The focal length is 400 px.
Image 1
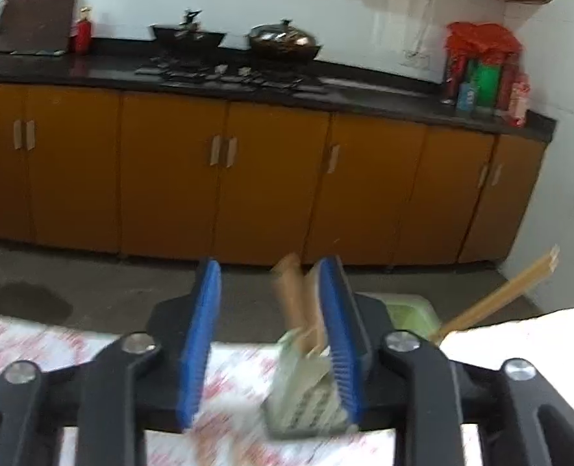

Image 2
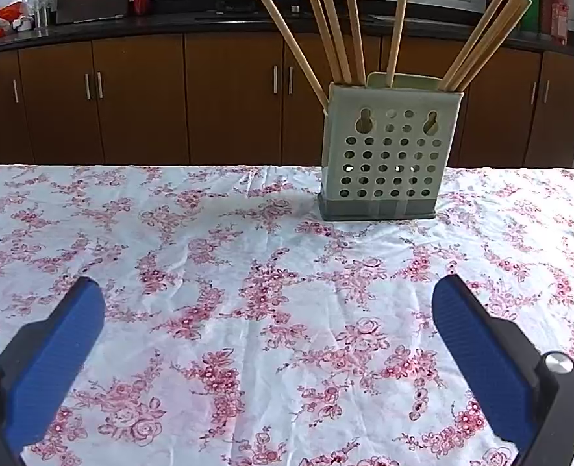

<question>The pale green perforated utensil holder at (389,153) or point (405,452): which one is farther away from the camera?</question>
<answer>the pale green perforated utensil holder at (389,153)</answer>
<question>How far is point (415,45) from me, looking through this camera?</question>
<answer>4.5 ft</answer>
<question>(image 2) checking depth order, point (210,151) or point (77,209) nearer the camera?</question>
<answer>point (77,209)</answer>
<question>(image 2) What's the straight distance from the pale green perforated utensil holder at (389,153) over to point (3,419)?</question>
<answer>1.2 ft</answer>
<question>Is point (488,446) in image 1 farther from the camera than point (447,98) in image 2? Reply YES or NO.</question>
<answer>NO</answer>
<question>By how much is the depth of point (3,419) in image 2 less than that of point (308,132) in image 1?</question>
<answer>4.4 ft</answer>
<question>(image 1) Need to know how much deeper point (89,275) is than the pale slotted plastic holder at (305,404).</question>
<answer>3.7 ft</answer>
